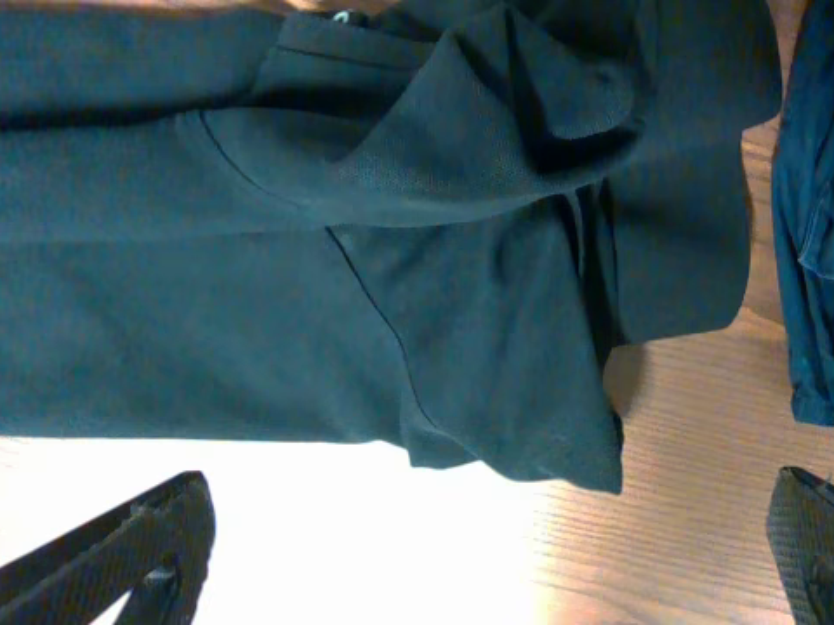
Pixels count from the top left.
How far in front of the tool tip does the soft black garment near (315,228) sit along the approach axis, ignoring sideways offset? 150mm
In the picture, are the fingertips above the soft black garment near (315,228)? No
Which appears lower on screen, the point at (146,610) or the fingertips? The point at (146,610)
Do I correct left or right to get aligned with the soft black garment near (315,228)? Left
